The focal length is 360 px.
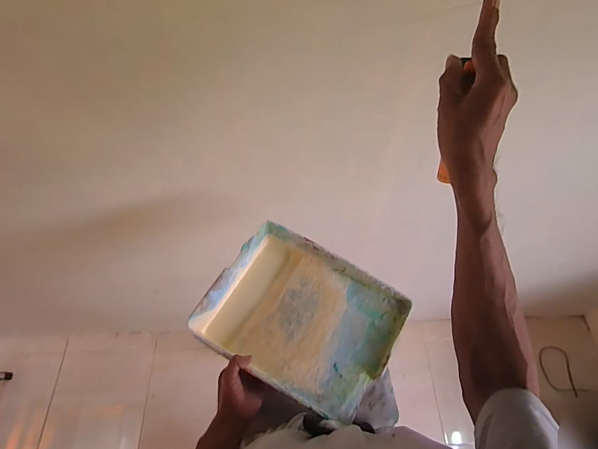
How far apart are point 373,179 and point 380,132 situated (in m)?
0.136

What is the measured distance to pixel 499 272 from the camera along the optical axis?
14.43 inches

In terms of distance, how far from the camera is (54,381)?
6.728 feet

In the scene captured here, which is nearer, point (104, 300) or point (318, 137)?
point (318, 137)

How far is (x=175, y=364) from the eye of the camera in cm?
211.7

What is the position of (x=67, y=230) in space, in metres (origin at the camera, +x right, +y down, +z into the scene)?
(-1.222, 0.031, 1.899)

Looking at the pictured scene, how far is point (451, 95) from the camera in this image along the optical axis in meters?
0.365

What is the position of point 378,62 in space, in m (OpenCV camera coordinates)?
(0.141, -0.287, 0.639)

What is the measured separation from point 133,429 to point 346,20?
2496 millimetres

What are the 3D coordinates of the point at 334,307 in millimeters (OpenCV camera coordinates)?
(72, 169, 733)

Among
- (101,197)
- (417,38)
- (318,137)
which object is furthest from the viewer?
(101,197)

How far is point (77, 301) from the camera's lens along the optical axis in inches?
81.74

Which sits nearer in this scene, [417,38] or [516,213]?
[417,38]

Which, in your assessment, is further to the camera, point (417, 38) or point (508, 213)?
point (508, 213)

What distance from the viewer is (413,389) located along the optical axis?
1912 mm

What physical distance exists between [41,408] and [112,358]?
1.383ft

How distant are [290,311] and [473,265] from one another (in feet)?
1.435

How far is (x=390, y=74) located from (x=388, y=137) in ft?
0.477

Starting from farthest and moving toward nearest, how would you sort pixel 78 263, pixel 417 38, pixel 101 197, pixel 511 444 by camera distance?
pixel 78 263, pixel 101 197, pixel 417 38, pixel 511 444

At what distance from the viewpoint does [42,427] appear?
78.94 inches

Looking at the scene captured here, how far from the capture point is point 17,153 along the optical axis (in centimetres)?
157.6

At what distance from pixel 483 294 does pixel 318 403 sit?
1.266ft

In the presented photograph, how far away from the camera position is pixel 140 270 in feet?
6.874
